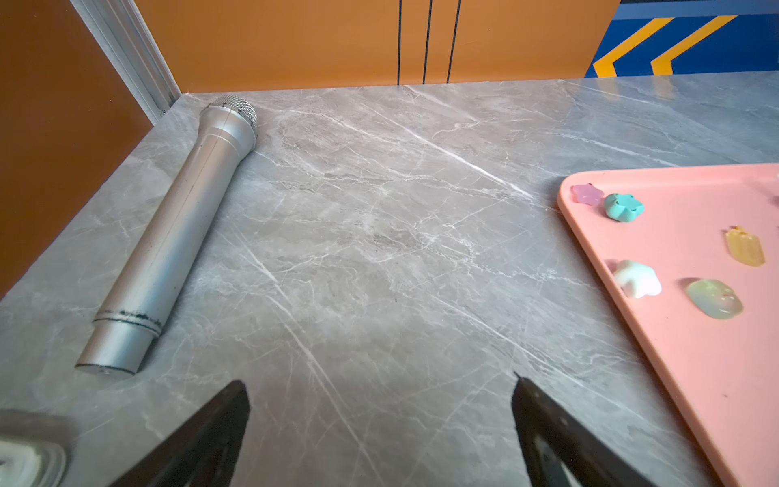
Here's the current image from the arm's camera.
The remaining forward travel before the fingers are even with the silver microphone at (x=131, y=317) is 5.1 centimetres.
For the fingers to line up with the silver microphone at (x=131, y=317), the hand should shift 13.5 centimetres to the left.
